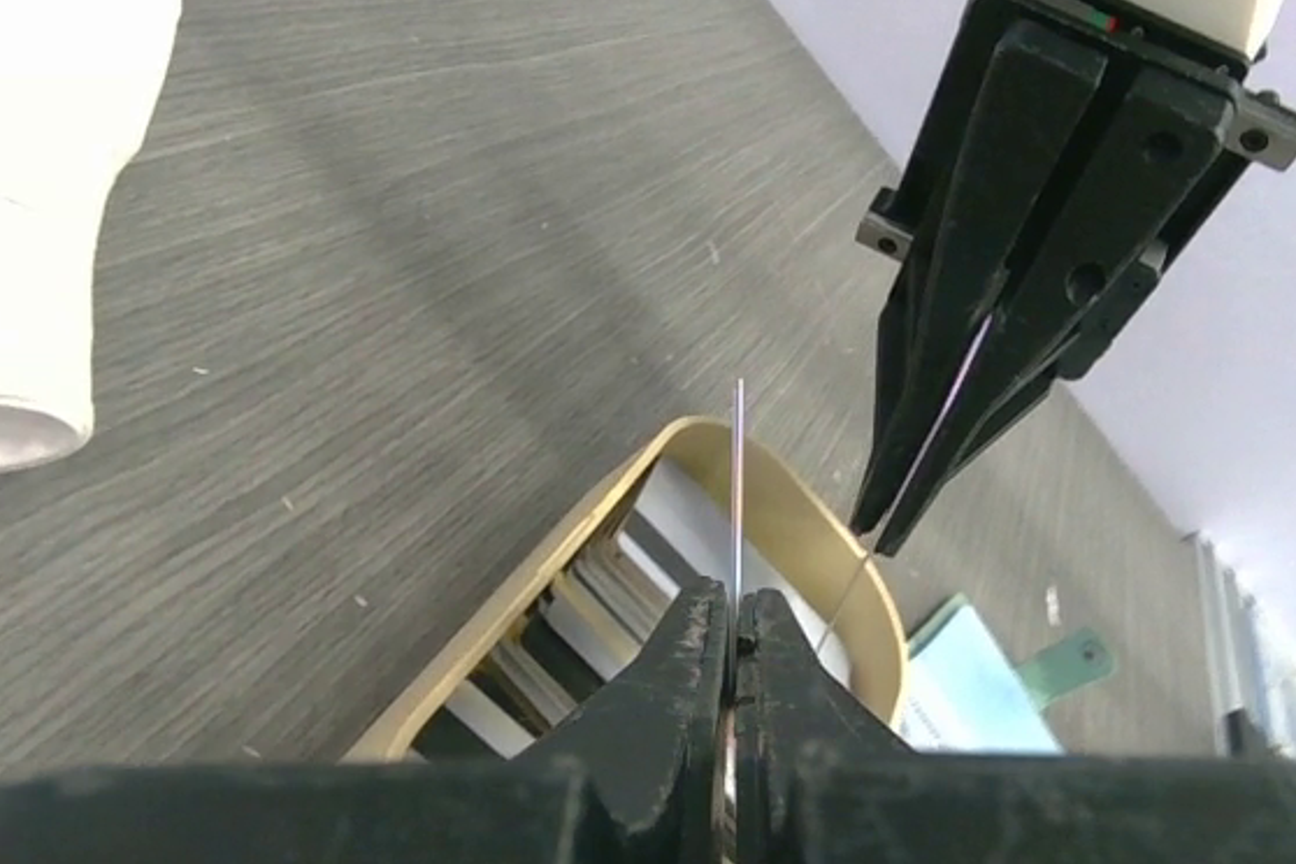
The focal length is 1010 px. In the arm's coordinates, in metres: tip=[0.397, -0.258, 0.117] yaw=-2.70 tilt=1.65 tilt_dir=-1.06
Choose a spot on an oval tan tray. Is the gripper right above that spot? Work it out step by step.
Oval tan tray: pixel (795, 530)
Where the gripper would land: (391, 842)
Gap right in the image ≈ 0.083 m
Gap up in the image ≈ 0.112 m
Image right, in the arm's axes = (cos(yaw), sin(yaw)) = (cos(-2.70), sin(-2.70)) = (-0.904, -0.427)
Image up, in the arm's axes = (-sin(yaw), cos(yaw)) = (0.427, -0.904)
Move = gap right × image right + gap up × image up = 0.083 × (-0.904, -0.427) + 0.112 × (0.427, -0.904) = (-0.027, -0.137) m
New position = tip + move = (0.397, -0.258) + (-0.027, -0.137) = (0.370, -0.395) m
Distance to move = √((-0.027)² + (-0.137)²) = 0.140 m
Lined up (within 0.02 m)? 0.140 ≥ 0.02, so no
